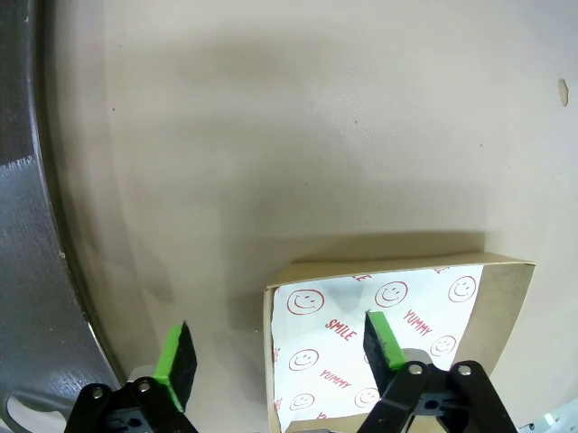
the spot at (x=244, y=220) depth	0.149 m
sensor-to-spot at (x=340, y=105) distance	0.132 m
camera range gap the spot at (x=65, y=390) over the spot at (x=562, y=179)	0.039 m
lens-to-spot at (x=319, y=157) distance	0.140 m
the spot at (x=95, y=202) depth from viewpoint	0.141 m
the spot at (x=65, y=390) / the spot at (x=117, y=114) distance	0.212 m
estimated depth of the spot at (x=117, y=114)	0.127 m
